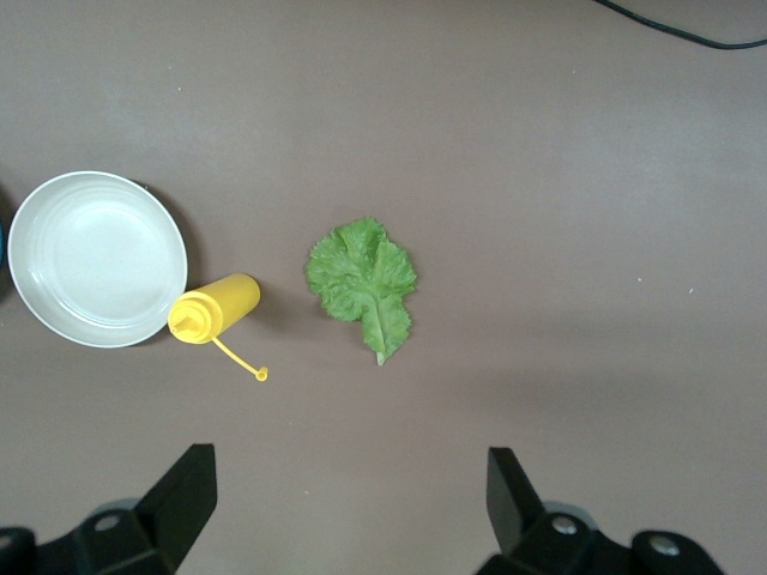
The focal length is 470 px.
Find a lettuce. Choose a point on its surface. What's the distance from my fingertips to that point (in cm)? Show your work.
Where the fingertips would meet: pixel (355, 458), depth ≈ 16.4 cm
Lettuce: pixel (363, 284), depth ≈ 52.8 cm
Forward = object depth − fingertip depth = 52.8 − 16.4 = 36.4 cm
Right of the fingertips ≈ -1.5 cm
Down from the fingertips ≈ -6.5 cm
Distance = √(forward² + right² + down²) = √(36.4² + (-1.5)² + (-6.5)²) = 37.0 cm
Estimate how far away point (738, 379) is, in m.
0.570
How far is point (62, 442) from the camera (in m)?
0.580
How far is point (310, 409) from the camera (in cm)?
57.4
